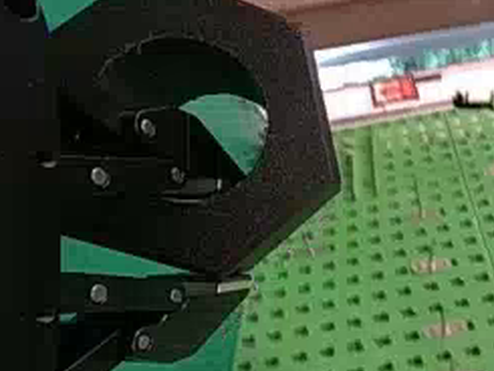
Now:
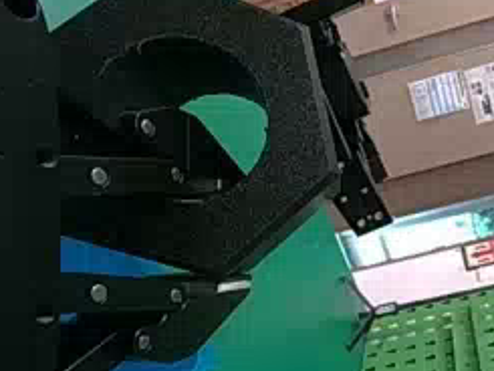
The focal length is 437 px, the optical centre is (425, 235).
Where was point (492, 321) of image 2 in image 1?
[391, 148]
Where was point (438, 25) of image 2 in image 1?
out of view
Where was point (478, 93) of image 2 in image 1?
out of view
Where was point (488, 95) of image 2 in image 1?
out of view
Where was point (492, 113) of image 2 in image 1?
out of view
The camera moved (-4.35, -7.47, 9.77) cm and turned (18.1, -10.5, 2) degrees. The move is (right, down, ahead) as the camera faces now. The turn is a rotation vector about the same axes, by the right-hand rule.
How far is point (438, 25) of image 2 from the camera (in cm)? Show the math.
In image 1: out of view, so can't triangulate
Depth by eye ≈ 237.3 cm
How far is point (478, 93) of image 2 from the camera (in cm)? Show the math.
In image 1: out of view, so can't triangulate
Depth by eye ≈ 247.7 cm
